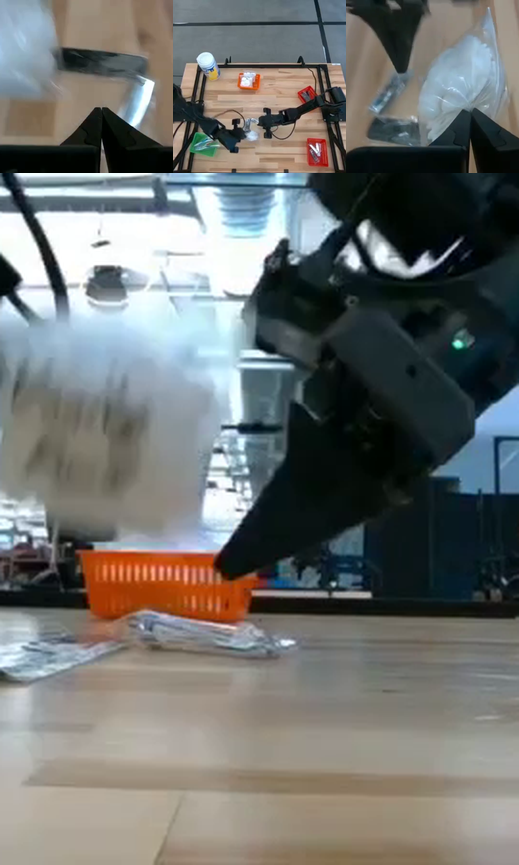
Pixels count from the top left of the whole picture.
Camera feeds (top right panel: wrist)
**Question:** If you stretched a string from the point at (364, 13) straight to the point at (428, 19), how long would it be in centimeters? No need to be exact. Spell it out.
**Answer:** fourteen centimetres

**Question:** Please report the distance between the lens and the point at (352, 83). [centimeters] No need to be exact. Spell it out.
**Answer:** twenty-six centimetres

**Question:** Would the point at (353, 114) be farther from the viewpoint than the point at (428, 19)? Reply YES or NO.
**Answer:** NO

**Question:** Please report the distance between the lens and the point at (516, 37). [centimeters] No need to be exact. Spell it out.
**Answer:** twenty-three centimetres

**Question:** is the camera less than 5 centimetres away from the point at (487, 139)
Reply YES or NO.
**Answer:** NO

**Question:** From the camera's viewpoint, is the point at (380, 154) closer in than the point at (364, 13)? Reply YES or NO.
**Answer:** YES

